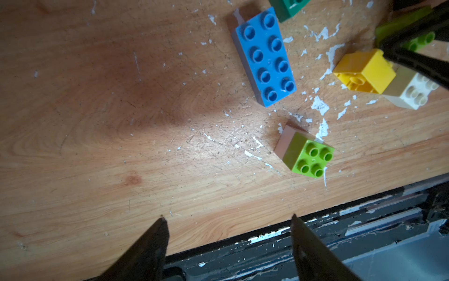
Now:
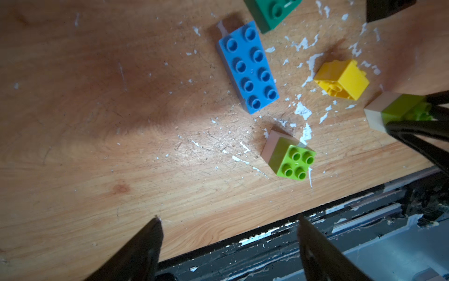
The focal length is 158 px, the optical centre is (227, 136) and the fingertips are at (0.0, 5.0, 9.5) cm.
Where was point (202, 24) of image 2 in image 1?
[218, 12]
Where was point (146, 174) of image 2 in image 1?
[158, 166]
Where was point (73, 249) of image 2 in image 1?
[87, 238]
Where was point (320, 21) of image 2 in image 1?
[343, 9]
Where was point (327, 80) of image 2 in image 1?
[349, 72]
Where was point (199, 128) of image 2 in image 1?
[211, 121]
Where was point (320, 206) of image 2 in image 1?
[334, 206]
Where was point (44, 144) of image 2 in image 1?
[61, 133]
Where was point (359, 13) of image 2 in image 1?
[386, 0]
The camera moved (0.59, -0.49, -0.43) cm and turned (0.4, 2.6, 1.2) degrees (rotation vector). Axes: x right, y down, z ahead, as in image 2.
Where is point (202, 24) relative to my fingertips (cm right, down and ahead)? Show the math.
Same point in image 1: (218, 12)
Lens distortion: small
Without the rotation = (218, 12) rotated by (-0.4, -2.6, -1.2) degrees = (208, 14)
Parallax in y = 14 - 24 = -10 px
Pixels from centre = 14 - 136 = -122 px
Depth = (focal length × move down - pixels from centre × move ahead) / parallax = (158 × (-0.49) - (-122) × (-0.43)) / (-10) = (-77.42 - 52.46) / (-10) = -129.88 / (-10) = 13.0 cm
Right of the camera ≈ -2.0 cm
Down from the camera ≈ -8.6 cm
From the fingertips = (right, down, depth) - fingertips = (-2.0, -8.6, 13.0) - (0.0, 5.0, 9.5) = (-2.0, -13.6, 3.5) cm
Between the fingers? no
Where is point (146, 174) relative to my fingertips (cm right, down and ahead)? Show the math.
Same point in image 1: (158, 166)
Lens distortion: small
Without the rotation = (158, 166) rotated by (-0.4, -2.6, -1.2) degrees = (150, 169)
Parallax in y = 169 - 174 = -5 px, too small to triangulate
Depth ≈ 16.4 cm
Right of the camera ≈ -8.4 cm
Down from the camera ≈ 3.7 cm
From the fingertips = (right, down, depth) - fingertips = (-8.4, 3.7, 16.4) - (0.0, 5.0, 9.5) = (-8.4, -1.3, 6.9) cm
Between the fingers? no
